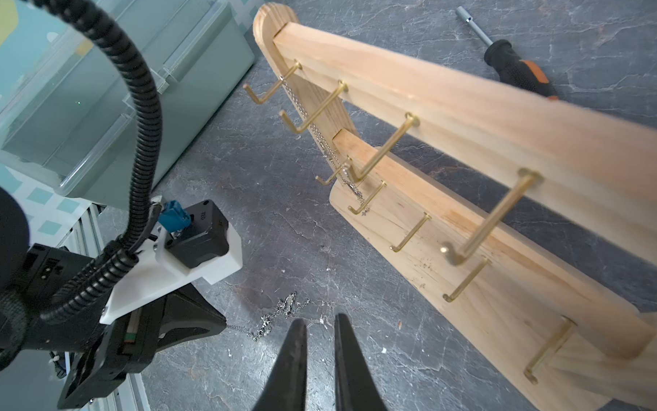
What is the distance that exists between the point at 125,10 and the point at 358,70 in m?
0.481

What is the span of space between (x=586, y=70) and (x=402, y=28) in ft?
0.760

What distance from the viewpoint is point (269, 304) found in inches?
11.10

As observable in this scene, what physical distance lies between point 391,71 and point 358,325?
21.2cm

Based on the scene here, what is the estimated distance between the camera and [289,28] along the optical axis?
0.140 m

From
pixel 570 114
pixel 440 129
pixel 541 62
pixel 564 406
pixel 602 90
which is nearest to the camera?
pixel 570 114

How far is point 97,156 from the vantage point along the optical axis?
0.387 m

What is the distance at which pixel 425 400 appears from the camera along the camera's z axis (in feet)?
0.651

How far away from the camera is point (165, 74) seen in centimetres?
40.5

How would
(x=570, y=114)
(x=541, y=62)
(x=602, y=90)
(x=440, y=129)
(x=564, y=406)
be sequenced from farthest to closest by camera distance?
(x=541, y=62)
(x=602, y=90)
(x=564, y=406)
(x=440, y=129)
(x=570, y=114)

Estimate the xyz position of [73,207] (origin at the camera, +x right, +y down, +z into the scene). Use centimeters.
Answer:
(-60.8, 0.5, 55.0)

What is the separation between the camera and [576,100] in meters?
0.244

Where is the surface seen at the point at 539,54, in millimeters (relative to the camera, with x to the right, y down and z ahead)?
(233, -156, 278)

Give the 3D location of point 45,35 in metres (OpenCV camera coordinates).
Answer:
(-0.533, -0.298, 0.426)

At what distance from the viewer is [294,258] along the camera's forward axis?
0.964 ft

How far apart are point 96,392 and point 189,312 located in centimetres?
6.6

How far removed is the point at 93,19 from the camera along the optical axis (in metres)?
0.074

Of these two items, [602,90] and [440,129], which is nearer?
[440,129]

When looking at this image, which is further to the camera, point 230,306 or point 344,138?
point 230,306

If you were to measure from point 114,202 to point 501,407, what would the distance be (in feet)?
1.985

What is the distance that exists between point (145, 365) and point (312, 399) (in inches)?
5.67

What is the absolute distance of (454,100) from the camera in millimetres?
79
